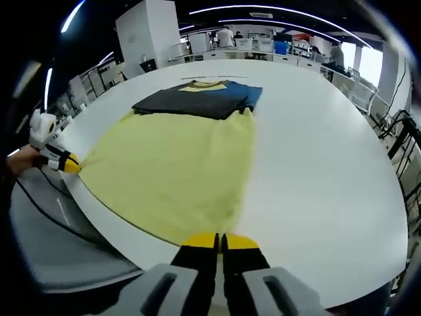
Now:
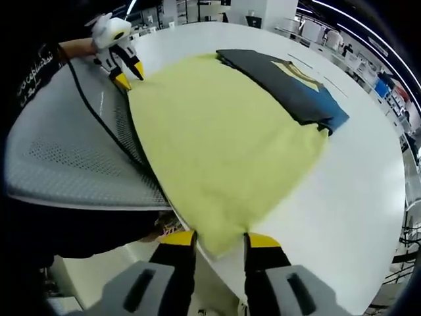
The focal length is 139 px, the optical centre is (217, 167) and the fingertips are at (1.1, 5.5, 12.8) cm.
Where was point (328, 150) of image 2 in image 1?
[258, 122]
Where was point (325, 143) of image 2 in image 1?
[252, 119]
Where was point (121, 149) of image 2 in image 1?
[85, 240]
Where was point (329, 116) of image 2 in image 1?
[243, 98]
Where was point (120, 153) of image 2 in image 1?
[84, 244]
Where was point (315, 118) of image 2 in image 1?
[232, 107]
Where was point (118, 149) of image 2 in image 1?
[82, 241]
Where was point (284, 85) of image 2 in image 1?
[197, 101]
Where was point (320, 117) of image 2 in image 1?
[236, 104]
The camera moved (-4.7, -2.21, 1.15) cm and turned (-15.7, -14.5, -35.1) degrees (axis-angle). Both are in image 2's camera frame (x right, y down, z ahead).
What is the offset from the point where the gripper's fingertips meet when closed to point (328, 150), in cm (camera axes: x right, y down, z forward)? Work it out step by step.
Same point in image 1: (258, 122)
Lens distortion: too large to triangulate
Depth ≈ 15.6 cm
Right of the camera ≈ 16.3 cm
Down from the camera ≈ -2.6 cm
From the fingertips = (right, down, depth) - fingertips = (16.3, -2.6, 15.6) - (1.1, 5.5, 12.8) = (15.2, -8.1, 2.8) cm
Would the fingertips close on that exact spot? no
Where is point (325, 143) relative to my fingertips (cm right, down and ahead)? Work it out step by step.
Same point in image 1: (252, 119)
Lens distortion: too large to triangulate
Depth ≈ 16.1 cm
Right of the camera ≈ 16.3 cm
Down from the camera ≈ -3.6 cm
From the fingertips = (right, down, depth) - fingertips = (16.3, -3.6, 16.1) - (1.1, 5.5, 12.8) = (15.2, -9.1, 3.3) cm
Would the fingertips close on that exact spot? no
